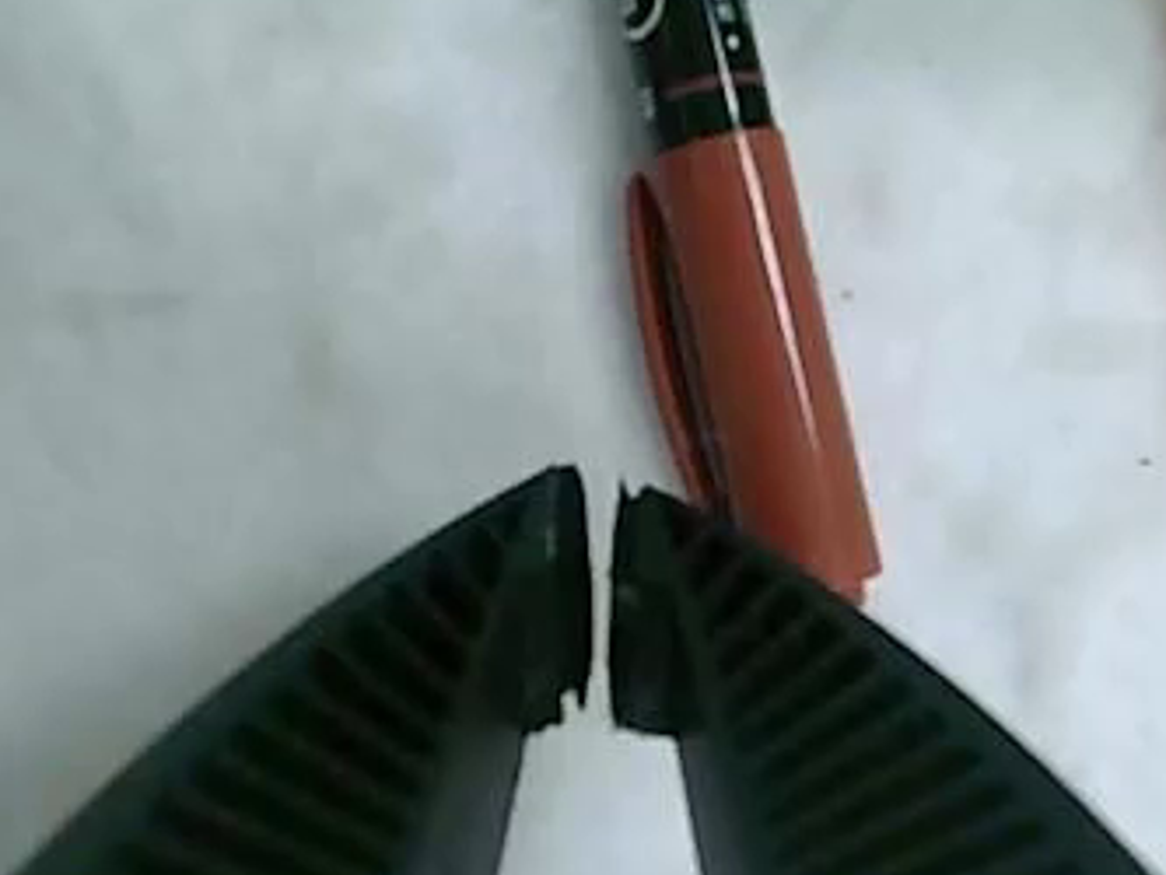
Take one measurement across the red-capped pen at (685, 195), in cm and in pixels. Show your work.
True size: about 1.8 cm
Opposite edges: (627, 209), (791, 171)
Apparent size = sqrt((791 - 627)^2 + (209 - 171)^2) = 168 px
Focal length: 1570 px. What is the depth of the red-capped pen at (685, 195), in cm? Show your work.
Distance = focal length * true size / apparent size = 1570 * 1.8 / 168 = 16.8 cm
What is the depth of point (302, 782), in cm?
10.1
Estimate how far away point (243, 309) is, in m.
0.16
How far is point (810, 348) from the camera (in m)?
0.17
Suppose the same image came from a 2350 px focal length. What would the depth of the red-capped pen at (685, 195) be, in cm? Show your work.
Distance = focal length * true size / apparent size = 2350 * 1.8 / 168 = 25.2 cm
